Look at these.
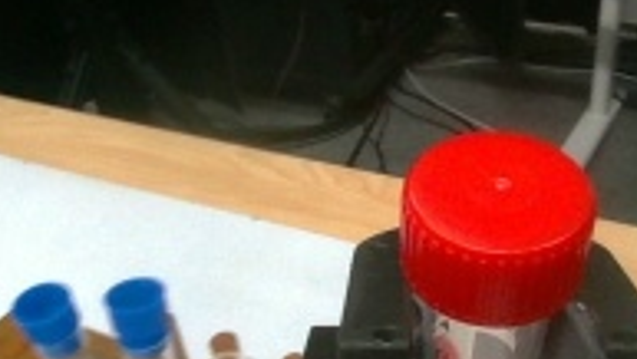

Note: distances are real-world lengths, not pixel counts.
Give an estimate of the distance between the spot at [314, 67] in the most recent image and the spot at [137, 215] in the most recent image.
About 1.256m
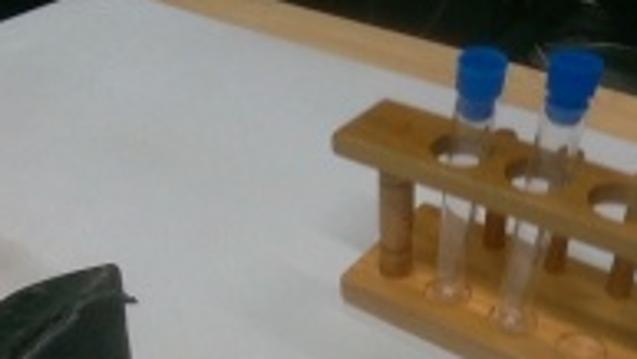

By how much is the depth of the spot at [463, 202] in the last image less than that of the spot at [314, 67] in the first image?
1.426m
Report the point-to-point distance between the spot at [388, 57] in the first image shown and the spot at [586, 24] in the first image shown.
About 0.617m
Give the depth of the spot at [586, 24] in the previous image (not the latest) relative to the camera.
About 2.046m
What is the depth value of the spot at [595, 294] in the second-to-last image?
About 0.080m
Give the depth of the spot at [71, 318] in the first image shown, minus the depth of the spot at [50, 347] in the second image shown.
0.142m
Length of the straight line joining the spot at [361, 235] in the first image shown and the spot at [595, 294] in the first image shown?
About 0.371m
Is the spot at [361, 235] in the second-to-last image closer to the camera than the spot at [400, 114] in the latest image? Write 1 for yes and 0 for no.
0
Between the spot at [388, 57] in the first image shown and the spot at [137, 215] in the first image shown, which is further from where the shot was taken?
The spot at [388, 57] in the first image shown
